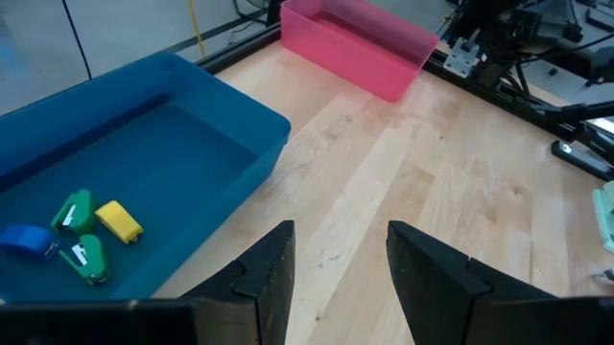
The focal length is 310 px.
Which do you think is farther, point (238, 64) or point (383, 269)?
point (238, 64)

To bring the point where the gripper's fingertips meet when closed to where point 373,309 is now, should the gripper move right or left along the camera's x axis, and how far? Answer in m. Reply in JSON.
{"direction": "right", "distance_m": 0.050}

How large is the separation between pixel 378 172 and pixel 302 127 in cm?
12.0

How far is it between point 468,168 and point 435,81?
0.740 ft

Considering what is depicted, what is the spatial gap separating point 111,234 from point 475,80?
2.118ft

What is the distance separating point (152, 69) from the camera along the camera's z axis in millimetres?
353

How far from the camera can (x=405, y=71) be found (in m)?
0.475

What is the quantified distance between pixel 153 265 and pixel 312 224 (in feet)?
0.536

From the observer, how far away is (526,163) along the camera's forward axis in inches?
19.66

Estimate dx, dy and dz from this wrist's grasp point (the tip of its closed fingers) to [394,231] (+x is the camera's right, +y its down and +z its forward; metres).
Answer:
(0.016, -0.002, -0.013)

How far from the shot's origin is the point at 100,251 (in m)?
0.257

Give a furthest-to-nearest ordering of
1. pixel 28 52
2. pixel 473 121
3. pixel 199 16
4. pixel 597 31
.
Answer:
pixel 199 16, pixel 28 52, pixel 597 31, pixel 473 121

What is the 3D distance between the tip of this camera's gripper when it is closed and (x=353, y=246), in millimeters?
229

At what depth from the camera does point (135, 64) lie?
0.332 meters

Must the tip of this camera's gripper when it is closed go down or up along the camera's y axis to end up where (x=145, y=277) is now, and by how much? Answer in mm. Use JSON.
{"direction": "down", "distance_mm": 52}

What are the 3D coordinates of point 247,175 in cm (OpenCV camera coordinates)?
(-5.8, 0.0, 28.7)

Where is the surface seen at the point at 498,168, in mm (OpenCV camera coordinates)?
(289, -12, 473)

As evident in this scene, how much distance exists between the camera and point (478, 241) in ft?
1.223

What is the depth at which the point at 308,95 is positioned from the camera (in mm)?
483

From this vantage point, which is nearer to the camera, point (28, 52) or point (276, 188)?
point (276, 188)

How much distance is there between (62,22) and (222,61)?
2.070 meters

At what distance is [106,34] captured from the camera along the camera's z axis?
1876 mm

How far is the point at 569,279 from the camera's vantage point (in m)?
0.366

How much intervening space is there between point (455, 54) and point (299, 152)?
470 millimetres

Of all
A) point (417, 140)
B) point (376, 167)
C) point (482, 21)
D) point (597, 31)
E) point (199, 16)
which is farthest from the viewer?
point (199, 16)

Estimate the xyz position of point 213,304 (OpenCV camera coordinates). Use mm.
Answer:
(-13, 17, 41)

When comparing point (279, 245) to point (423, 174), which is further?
point (423, 174)
